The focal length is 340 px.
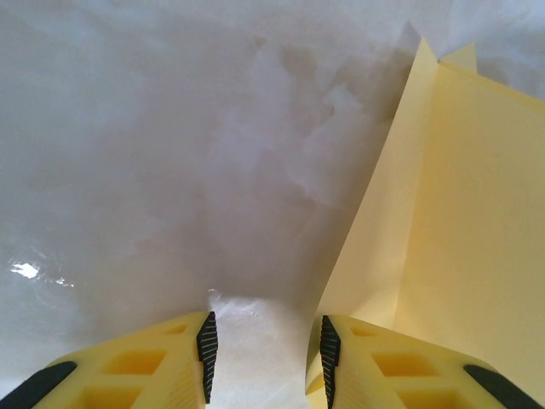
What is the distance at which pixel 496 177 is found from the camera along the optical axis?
83 mm

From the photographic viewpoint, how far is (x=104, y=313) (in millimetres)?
88

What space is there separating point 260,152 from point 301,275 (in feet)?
0.133

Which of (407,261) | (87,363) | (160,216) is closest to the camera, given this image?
(87,363)

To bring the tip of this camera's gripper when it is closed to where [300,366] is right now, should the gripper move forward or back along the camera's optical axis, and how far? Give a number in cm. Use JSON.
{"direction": "forward", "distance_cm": 2.1}

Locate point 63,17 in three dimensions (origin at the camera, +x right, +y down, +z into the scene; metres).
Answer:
(-0.040, -0.038, 0.066)

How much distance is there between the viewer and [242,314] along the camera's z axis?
10.1cm

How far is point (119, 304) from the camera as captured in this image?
0.088 metres

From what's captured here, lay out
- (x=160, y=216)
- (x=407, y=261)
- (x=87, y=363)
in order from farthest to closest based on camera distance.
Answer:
(x=407, y=261), (x=160, y=216), (x=87, y=363)

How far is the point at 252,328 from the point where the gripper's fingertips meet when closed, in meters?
0.011

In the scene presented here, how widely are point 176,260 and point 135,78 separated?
4.5 centimetres

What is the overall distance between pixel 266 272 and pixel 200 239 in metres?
0.022

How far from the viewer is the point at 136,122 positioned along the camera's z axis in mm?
76

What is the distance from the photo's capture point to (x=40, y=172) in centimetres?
7.3

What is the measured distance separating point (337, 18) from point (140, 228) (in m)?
0.072

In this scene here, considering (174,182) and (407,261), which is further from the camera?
(407,261)

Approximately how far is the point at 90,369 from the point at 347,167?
7.8 centimetres

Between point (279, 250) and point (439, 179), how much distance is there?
0.051m

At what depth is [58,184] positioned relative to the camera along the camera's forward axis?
0.075 m

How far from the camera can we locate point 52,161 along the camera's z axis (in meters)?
0.073

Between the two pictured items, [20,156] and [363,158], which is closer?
[20,156]

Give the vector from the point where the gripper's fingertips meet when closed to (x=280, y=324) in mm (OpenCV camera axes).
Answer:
(4, 3, 13)

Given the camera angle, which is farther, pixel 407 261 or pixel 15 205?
pixel 407 261

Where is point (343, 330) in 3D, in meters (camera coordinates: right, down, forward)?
(0.018, 0.029, 0.079)

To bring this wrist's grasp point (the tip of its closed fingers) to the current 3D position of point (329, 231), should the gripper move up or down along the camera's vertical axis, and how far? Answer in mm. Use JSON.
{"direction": "up", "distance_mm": 27}

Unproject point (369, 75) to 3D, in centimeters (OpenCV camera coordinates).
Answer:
(2.7, -3.5, 8.9)

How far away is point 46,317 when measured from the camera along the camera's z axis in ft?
0.274
